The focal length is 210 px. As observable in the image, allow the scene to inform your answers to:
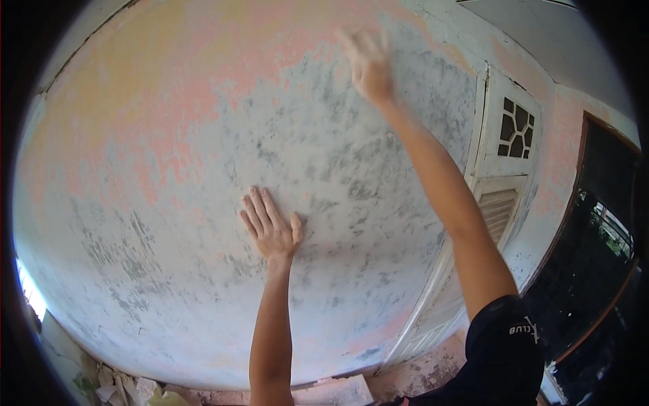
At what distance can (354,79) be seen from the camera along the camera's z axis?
317mm

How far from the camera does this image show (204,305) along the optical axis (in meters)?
0.49

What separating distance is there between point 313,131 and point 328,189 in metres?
0.13

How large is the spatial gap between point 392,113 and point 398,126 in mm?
25

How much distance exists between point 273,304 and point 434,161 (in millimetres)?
379

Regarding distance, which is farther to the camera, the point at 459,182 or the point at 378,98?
the point at 378,98

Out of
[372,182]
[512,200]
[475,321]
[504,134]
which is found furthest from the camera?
[512,200]

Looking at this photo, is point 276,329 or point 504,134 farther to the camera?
point 504,134

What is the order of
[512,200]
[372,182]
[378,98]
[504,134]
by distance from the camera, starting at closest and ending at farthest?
[378,98], [372,182], [504,134], [512,200]

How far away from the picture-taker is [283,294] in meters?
0.38

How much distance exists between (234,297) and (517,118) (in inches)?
47.22

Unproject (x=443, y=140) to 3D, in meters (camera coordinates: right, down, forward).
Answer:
(0.293, -0.181, 0.467)

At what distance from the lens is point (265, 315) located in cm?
32.9

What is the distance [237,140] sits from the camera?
1.076 ft

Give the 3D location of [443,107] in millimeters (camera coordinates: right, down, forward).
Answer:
(282, -257, 421)

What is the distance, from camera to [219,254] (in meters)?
0.42

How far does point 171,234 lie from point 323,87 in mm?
438

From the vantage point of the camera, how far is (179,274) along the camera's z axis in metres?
0.41

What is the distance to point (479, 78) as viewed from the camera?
407 millimetres

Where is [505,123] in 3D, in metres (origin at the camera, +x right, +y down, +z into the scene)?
(0.636, -0.315, 0.505)

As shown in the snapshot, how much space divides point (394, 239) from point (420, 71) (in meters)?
0.45

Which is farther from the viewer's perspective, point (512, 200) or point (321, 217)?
point (512, 200)

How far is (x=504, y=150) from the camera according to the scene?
1.833ft
